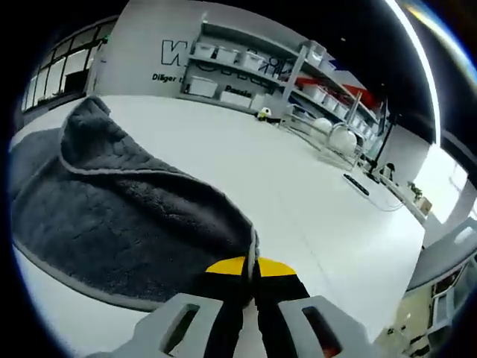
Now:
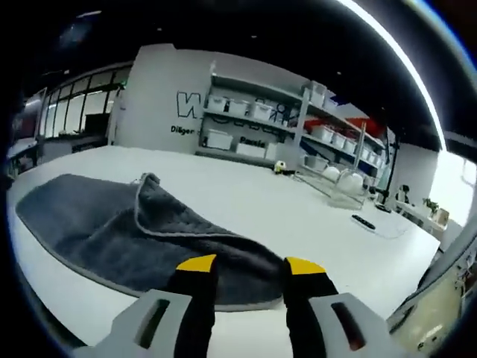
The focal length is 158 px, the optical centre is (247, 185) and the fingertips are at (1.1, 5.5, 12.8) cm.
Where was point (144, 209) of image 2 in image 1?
[72, 137]
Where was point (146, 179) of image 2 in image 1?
[86, 101]
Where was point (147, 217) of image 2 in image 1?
[74, 148]
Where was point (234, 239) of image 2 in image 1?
[173, 179]
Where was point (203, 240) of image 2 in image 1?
[128, 180]
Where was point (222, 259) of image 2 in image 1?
[152, 217]
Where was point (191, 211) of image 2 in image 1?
[130, 140]
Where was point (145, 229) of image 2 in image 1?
[70, 165]
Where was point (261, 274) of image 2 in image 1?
[216, 248]
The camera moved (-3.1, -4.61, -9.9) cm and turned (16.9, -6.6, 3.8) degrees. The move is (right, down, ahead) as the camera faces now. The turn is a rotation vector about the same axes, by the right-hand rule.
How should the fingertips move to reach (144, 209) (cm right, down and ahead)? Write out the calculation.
Same point in image 1: (72, 137)
Lens distortion: too large to triangulate
Depth ~ 22.1 cm
Right of the camera ~ -17.2 cm
Down from the camera ~ 3.9 cm
Offset = (right, down, depth) - fingertips = (-17.2, 3.9, 22.1) - (1.1, 5.5, 12.8) = (-18.3, -1.6, 9.3) cm
If I closed now, would that point be between the fingertips? no
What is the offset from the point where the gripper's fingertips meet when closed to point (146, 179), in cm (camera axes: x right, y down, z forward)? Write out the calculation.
Same point in image 1: (86, 101)
Lens distortion: too large to triangulate
Depth ~ 24.1 cm
Right of the camera ~ -18.0 cm
Down from the camera ~ -1.1 cm
Offset = (right, down, depth) - fingertips = (-18.0, -1.1, 24.1) - (1.1, 5.5, 12.8) = (-19.1, -6.6, 11.3) cm
If I closed now, would that point be between the fingertips? no
